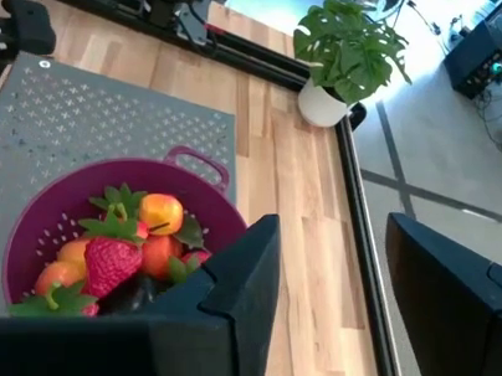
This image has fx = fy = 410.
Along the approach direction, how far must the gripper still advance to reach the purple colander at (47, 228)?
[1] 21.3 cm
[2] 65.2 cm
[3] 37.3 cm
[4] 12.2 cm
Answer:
4
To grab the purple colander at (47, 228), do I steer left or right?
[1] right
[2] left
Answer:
2
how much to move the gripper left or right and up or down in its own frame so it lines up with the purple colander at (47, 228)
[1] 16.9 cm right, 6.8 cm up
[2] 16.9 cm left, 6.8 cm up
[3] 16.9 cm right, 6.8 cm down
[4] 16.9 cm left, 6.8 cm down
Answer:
4
